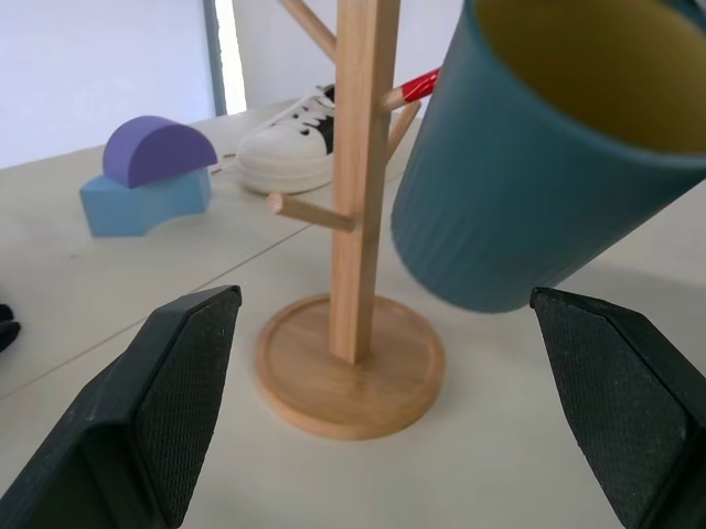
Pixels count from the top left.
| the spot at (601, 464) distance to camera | 7.4 cm. |
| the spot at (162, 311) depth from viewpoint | 7.7 cm. |
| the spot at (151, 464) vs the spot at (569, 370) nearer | The spot at (151, 464). |
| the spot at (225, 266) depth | 37.7 cm. |
